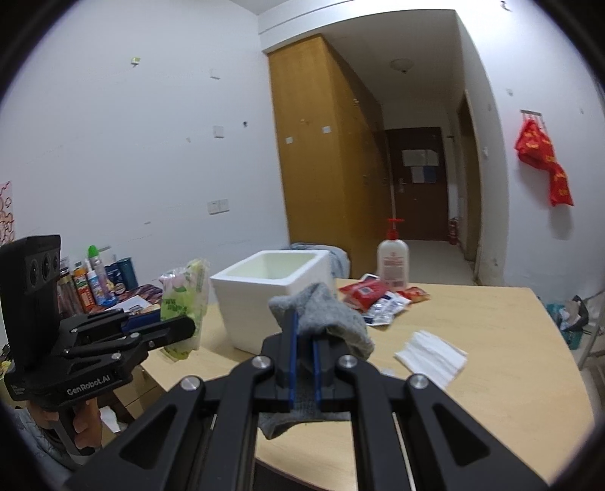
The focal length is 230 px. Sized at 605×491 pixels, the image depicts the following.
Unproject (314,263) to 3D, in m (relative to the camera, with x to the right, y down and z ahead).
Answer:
(0.019, 0.010, 0.415)

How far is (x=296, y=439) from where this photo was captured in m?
0.231

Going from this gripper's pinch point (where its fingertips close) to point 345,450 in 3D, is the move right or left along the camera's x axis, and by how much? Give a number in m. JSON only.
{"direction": "right", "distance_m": 0.051}

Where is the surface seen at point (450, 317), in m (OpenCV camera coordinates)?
(0.330, 0.136, 0.431)

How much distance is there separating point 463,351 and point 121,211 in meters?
1.378

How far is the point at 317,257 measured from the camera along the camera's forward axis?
440 millimetres

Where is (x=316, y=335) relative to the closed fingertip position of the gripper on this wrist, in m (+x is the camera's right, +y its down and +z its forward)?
(0.005, -0.003, -0.034)

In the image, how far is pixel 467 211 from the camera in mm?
2405

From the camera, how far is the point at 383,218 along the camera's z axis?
10.285 ft

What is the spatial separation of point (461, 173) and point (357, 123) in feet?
6.162

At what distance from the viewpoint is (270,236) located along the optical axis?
76.44 inches

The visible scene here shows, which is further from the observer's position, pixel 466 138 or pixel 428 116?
pixel 428 116

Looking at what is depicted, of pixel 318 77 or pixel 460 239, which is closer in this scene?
pixel 318 77

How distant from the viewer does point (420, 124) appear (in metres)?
3.221

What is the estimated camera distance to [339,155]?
66.84 inches

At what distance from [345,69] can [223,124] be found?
155.7 cm

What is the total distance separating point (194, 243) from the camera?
4.247 feet

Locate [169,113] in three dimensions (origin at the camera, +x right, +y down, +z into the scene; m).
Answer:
(-0.801, -0.861, 1.015)

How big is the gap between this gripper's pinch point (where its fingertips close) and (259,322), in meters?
0.271

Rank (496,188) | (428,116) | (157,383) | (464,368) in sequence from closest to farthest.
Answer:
(464,368), (157,383), (496,188), (428,116)

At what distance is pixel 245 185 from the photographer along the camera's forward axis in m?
1.645

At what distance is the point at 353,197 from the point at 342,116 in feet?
2.425

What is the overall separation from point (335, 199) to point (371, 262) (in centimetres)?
101.1

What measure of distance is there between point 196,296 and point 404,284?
54.3cm

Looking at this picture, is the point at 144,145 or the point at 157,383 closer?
the point at 157,383

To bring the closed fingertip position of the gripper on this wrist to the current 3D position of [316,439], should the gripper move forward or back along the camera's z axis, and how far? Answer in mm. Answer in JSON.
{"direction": "forward", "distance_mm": 99}

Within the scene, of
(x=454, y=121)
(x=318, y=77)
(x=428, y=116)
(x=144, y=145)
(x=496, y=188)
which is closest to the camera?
(x=144, y=145)
